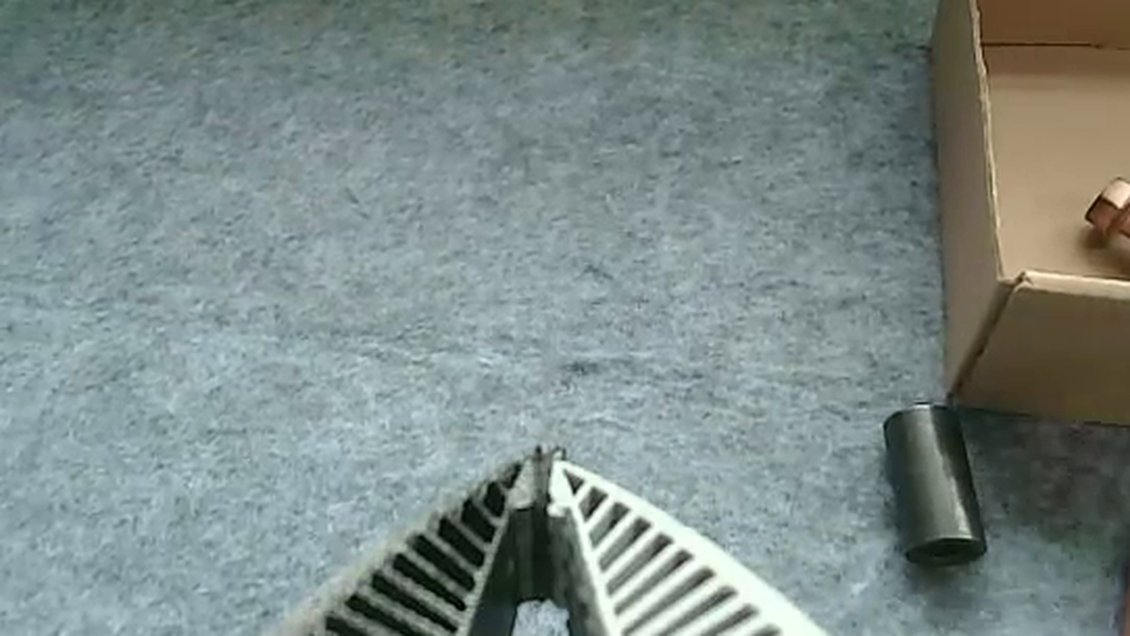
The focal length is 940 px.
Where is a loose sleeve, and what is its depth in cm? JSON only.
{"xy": [932, 484], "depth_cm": 21.3}
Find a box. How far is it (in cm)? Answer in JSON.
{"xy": [976, 138], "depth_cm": 23.4}
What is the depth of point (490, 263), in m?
0.28
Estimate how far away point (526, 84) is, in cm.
32.7
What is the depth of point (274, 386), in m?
0.26
